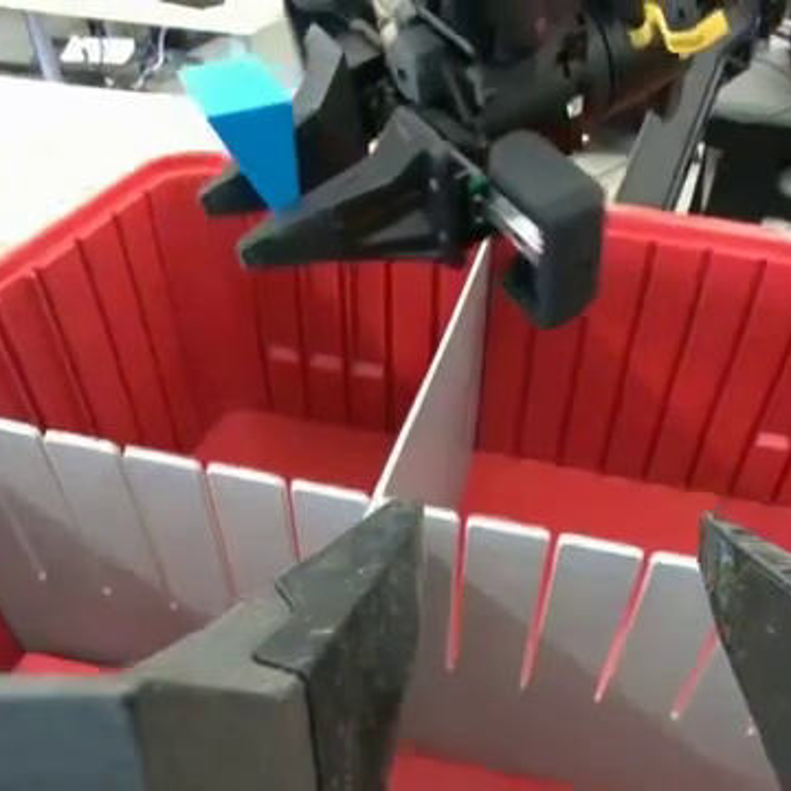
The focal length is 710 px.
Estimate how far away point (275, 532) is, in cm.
26.2
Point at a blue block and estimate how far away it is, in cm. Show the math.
Pixel: (234, 86)
Endpoints: (226, 146), (291, 100)
Apparent size = √((291 − 226)² + (146 − 100)²) = 80 px
Real size ≈ 2.5 cm
Depth = focal length × real size / apparent size = 710 × 2.5 / 80 = 22.2 cm
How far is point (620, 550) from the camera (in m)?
0.238
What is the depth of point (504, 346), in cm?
46.9
